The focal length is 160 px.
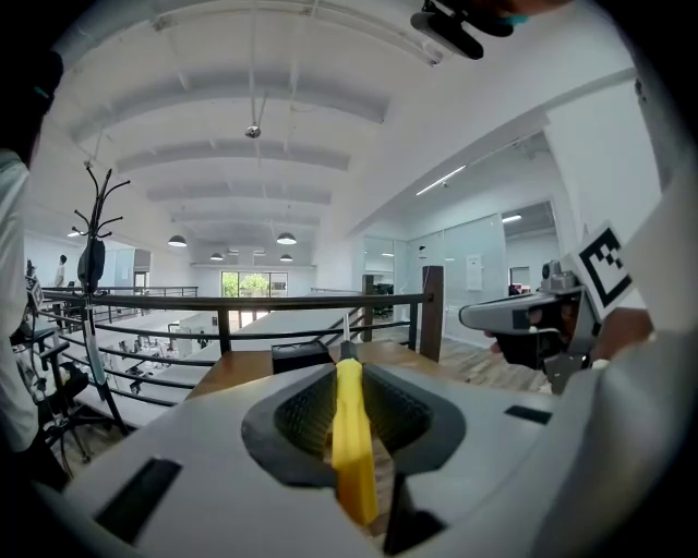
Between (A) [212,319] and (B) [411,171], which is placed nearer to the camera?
(B) [411,171]

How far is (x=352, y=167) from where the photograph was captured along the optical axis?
10.373 feet

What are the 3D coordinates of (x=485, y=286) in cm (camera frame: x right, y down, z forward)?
(256.0, 9.7, 252.9)

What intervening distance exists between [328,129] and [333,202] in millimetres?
2248

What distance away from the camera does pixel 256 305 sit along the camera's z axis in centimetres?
92.4

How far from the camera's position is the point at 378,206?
222.2cm

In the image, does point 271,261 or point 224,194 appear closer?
point 224,194

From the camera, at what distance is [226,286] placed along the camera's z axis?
5.597 meters

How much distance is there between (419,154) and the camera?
141.9 cm

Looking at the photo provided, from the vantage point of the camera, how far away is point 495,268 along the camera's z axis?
7.700ft

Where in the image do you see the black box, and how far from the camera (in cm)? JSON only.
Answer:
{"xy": [301, 354], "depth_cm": 70.1}

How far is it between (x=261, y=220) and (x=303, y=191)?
80.79 inches

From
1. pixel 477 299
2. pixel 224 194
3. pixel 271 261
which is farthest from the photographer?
pixel 271 261

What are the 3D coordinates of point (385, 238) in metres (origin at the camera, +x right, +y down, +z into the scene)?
(1.044, -1.186, 4.411)

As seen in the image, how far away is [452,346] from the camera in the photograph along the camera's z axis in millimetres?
2794

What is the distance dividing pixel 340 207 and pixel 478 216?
3.015 m

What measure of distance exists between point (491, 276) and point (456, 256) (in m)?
0.878

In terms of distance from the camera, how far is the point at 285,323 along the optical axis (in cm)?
251.8
